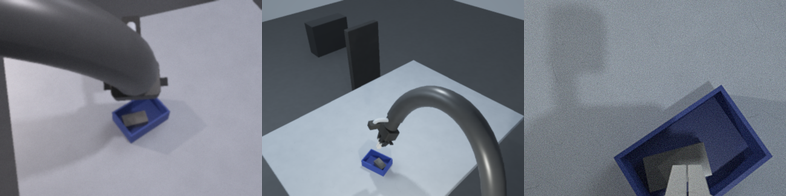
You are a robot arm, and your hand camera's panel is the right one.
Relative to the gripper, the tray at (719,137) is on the right.
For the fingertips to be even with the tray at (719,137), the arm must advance 12.5 cm.
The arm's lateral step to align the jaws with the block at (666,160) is 1.8 cm left.
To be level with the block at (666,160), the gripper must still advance 9.5 cm.
